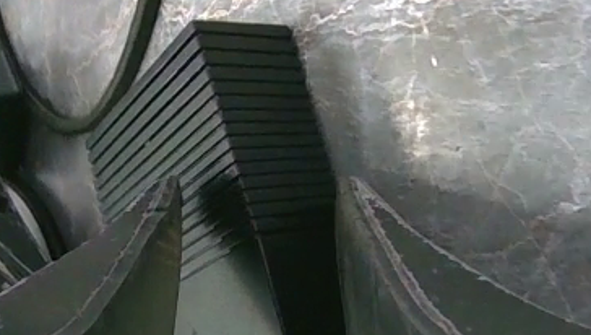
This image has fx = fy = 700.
Let me check the distance from the spot at (x=237, y=142) to the spot at (x=354, y=134). Give it in cm. 3cm
How far from the camera would you say the spot at (x=129, y=314) is? Give it in cm. 9cm
In this picture, how far from the camera is the spot at (x=252, y=59)? Give it in cm. 16cm
please estimate depth for the spot at (x=354, y=134)
Give it in cm. 15cm
For this image, determine the depth of the spot at (x=208, y=169). Give it in cm. 15cm
